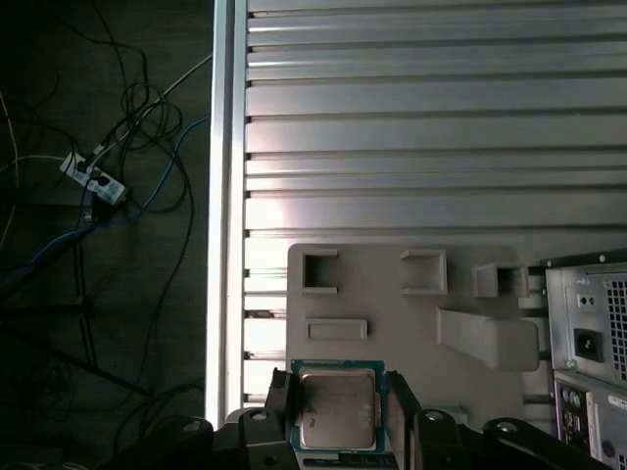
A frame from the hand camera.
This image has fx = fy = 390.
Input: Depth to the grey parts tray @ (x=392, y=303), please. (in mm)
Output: About 366 millimeters
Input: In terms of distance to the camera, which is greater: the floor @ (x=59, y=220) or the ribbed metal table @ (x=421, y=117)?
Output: The floor
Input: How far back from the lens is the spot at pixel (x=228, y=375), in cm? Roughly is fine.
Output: About 37 centimeters
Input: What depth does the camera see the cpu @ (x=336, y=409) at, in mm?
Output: About 150 millimeters
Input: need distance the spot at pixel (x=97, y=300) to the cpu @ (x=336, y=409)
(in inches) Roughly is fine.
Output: About 51 inches
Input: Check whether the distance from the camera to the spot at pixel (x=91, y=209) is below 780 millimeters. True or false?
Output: False
